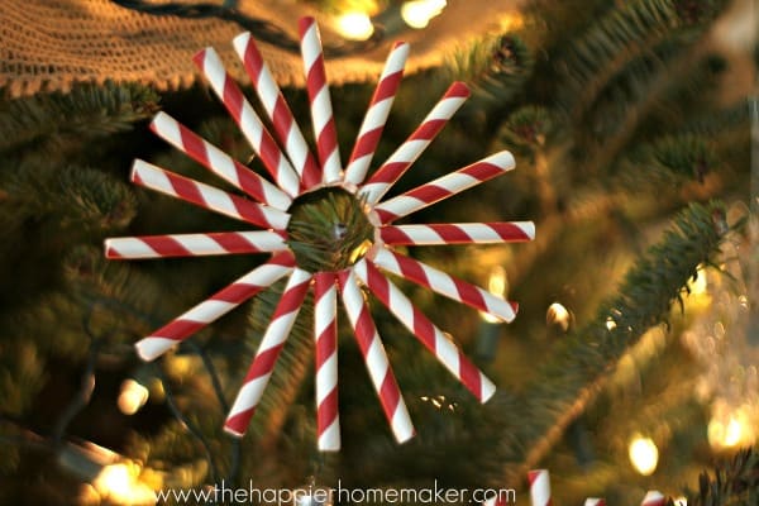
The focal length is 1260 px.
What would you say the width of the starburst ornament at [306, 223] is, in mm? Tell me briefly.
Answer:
131 millimetres or so.
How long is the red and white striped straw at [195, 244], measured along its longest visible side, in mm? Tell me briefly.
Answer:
It measures roughly 55 millimetres.
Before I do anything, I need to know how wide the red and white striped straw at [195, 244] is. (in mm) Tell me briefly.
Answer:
7 millimetres
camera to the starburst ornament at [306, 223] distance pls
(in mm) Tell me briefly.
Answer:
Roughly 401 millimetres.
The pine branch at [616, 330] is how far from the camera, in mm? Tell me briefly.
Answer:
Estimated at 410 millimetres.
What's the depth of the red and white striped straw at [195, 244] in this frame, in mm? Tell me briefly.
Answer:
It's roughly 391 millimetres from the lens.
